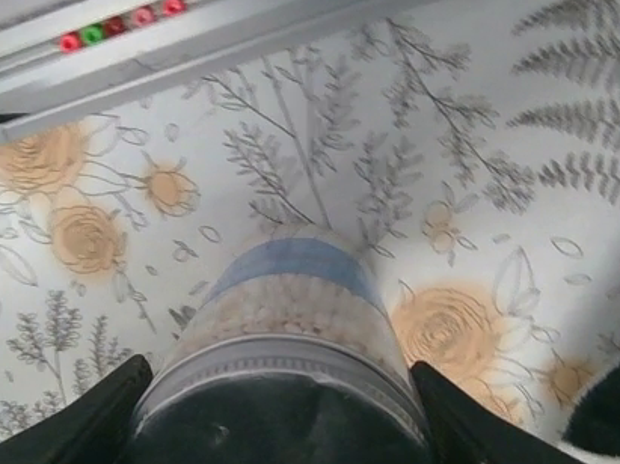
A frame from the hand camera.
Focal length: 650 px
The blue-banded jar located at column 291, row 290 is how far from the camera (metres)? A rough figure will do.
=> Its depth is about 0.14 m.
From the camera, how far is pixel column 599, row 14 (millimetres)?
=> Approximately 225 mm.
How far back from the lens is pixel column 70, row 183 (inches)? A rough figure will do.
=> Looks like 10 in.
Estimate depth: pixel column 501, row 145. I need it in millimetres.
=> 234 mm from the camera.
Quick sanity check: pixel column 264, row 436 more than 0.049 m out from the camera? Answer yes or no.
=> yes
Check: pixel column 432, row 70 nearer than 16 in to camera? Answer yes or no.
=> yes
